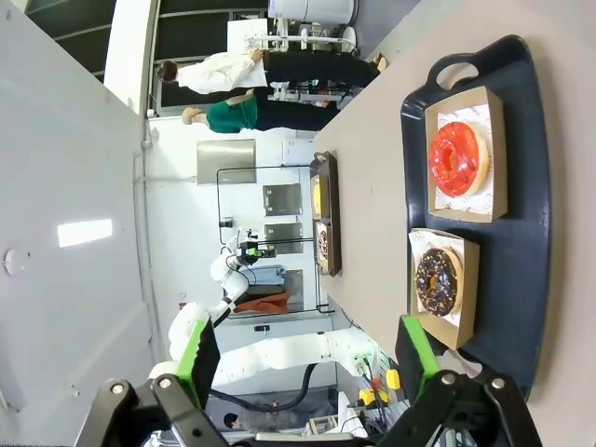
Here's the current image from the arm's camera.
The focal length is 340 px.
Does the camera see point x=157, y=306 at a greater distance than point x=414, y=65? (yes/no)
Yes

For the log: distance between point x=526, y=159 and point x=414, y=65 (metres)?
0.28 m

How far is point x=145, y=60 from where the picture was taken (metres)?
3.91 m

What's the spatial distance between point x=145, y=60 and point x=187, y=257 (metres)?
2.84 m

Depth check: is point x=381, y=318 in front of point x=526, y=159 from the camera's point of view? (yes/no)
No

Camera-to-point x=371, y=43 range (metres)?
2.59 m

